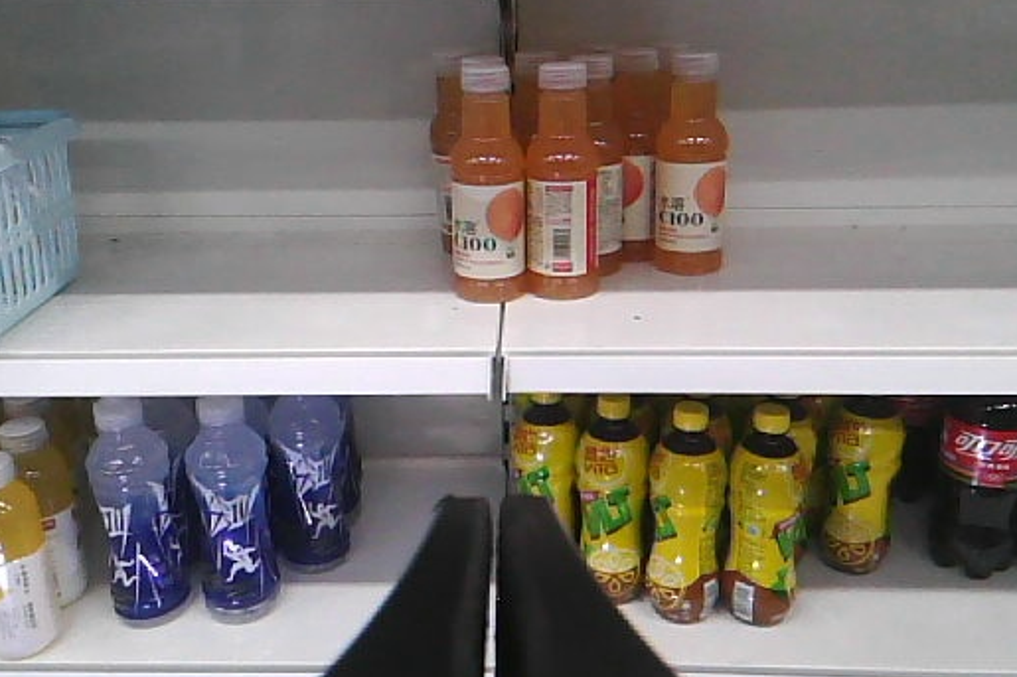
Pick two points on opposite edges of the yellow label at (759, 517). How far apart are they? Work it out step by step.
Physical size: about 5.5 cm
Endpoints: (734, 516), (799, 520)
Size in the image = sqrt((799 - 734)^2 + (520 - 516)^2) = 65 px
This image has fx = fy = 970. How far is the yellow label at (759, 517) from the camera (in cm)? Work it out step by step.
Distance from the camera = focal length * physical size / size in the image = 970 * 5.5 / 65 = 82.1 cm
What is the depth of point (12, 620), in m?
0.86
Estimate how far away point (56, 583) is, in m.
0.90
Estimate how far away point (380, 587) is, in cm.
96.3
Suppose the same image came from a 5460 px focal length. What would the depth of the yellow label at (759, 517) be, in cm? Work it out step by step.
Distance from the camera = focal length * physical size / size in the image = 5460 * 5.5 / 65 = 462.0 cm
